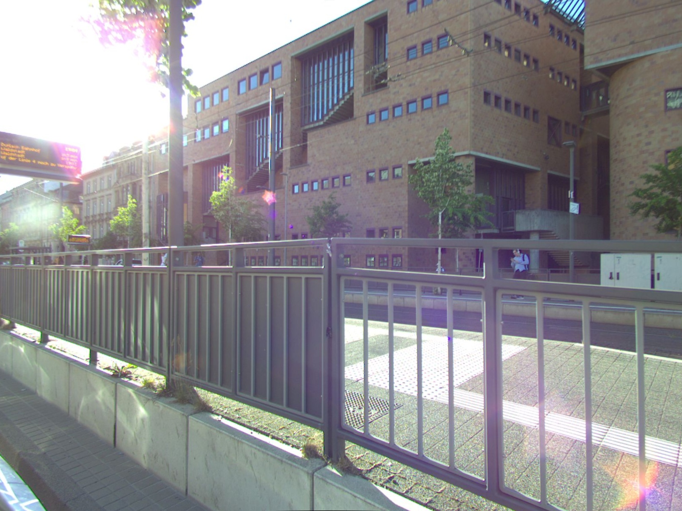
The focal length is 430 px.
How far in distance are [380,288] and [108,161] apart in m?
64.3

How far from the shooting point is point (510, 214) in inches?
1271

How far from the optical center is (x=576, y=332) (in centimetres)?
850

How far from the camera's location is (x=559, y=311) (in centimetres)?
1032

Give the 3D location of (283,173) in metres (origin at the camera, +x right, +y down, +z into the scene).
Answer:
(-5.33, -7.35, 39.15)

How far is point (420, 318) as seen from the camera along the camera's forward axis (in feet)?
35.2

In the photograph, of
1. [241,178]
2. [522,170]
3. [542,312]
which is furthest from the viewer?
[241,178]

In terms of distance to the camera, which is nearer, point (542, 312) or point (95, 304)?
point (95, 304)

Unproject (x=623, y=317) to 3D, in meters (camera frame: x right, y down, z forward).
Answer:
(6.21, 1.33, 9.49)

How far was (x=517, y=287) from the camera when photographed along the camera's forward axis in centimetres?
1353

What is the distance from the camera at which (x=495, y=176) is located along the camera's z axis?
31.3 m

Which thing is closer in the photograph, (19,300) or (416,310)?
(19,300)

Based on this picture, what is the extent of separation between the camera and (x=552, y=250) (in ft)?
106

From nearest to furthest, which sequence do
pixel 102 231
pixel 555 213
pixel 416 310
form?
pixel 416 310 → pixel 555 213 → pixel 102 231

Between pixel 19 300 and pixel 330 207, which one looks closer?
pixel 19 300

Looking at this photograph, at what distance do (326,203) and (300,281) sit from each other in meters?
12.0

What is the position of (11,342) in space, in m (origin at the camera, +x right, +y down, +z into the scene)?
(-3.86, 0.99, 4.91)

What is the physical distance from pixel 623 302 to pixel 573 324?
334 cm

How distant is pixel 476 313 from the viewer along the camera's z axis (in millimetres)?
11569

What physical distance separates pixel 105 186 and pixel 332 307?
65271 millimetres

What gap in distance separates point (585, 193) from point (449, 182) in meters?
29.8

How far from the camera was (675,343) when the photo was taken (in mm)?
7290

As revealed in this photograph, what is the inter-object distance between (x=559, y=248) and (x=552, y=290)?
21.2 meters
